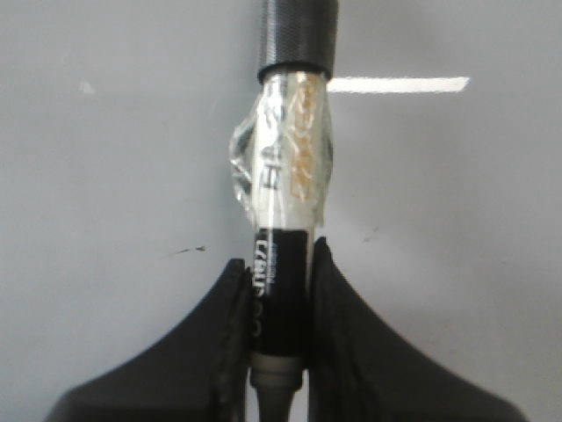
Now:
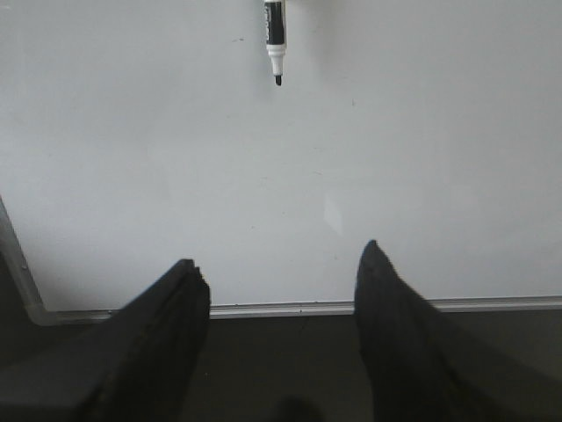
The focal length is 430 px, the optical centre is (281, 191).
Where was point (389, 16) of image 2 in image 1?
[536, 238]
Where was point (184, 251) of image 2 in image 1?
out of view
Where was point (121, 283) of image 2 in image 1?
out of view
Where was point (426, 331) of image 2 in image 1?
on the gripper
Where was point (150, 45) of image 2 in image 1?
[7, 264]
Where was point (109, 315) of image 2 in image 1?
out of view
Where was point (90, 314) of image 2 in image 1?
out of view
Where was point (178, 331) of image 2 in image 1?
on the gripper
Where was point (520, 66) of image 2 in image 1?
out of view
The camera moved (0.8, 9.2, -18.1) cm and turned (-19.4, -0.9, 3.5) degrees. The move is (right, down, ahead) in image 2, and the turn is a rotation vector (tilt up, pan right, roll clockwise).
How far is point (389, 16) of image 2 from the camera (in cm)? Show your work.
In image 1: (536, 238)
Lens distortion: small
With the camera's turn undone = (536, 238) rotated by (19.4, 0.9, -3.5) degrees = (550, 73)
Parallax in x = 550 - 389 = 161 px
Pixels from centre = 550 - 281 = 269 px
Depth = (focal length · move right - pixels from centre · move ahead) / parallax = (430 · 0.8 - 269 · (-18.1)) / 161 = (344 - (-4868.9)) / 161 = 5212.9 / 161 = 32.4 cm
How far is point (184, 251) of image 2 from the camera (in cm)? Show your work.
In image 1: out of view, so can't triangulate
Estimated depth ≈ 42.8 cm
